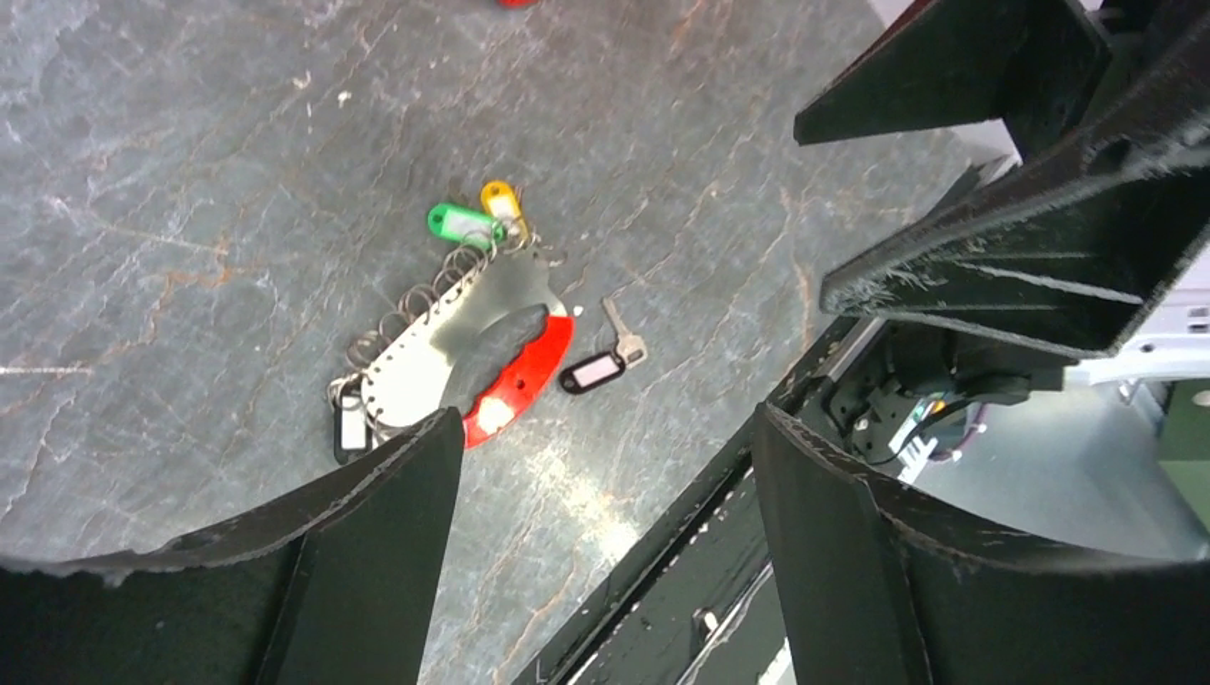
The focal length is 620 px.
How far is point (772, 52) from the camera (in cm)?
55.1
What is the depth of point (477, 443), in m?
0.389
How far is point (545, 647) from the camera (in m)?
0.395
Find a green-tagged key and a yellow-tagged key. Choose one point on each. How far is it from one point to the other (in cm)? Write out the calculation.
Green-tagged key: pixel (460, 224), depth ~ 40.4 cm
Yellow-tagged key: pixel (497, 196), depth ~ 41.8 cm
Gap across the image ~ 3.1 cm
Depth gap = 41.8 - 40.4 = 1.4 cm
Total distance = sqrt(gap across the image**2 + depth gap**2) = sqrt(3.1**2 + 1.4**2) = 3.4 cm
